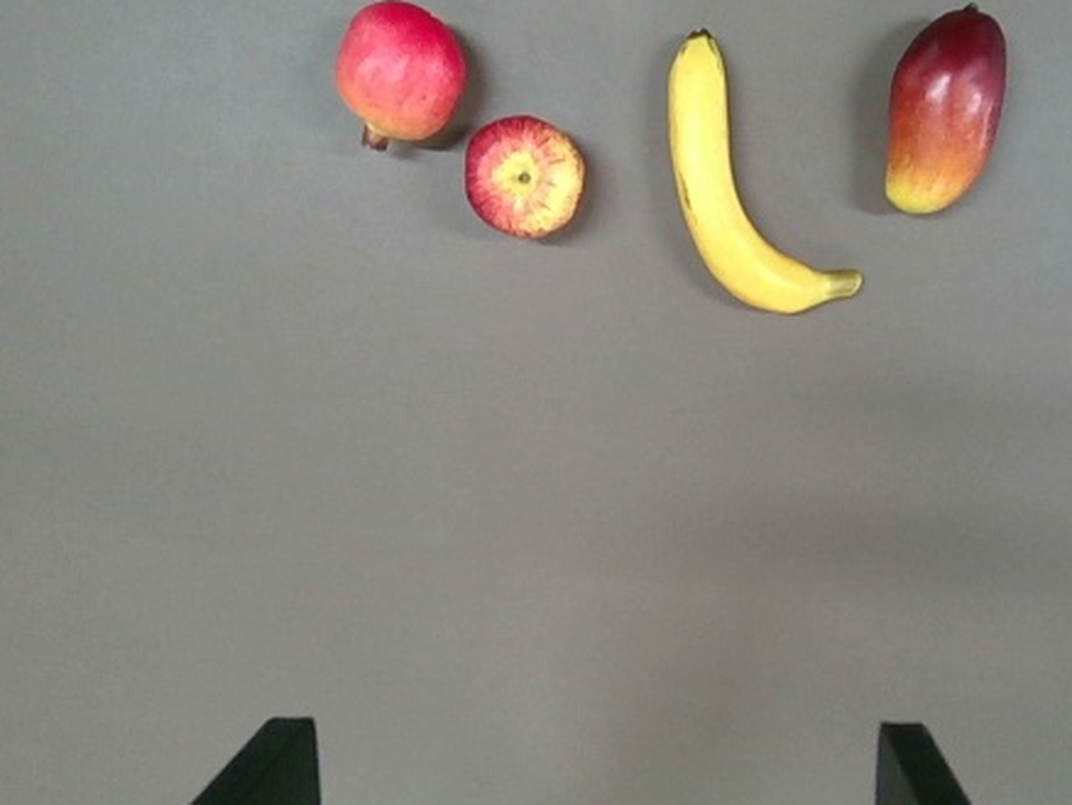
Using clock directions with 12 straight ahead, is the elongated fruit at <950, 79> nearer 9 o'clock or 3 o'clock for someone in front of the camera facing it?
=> 9 o'clock
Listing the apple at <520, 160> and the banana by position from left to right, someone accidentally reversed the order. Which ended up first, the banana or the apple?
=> the banana
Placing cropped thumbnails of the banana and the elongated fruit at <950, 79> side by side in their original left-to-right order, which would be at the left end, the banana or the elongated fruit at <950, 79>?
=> the banana
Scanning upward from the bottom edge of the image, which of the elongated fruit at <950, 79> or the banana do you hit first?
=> the banana
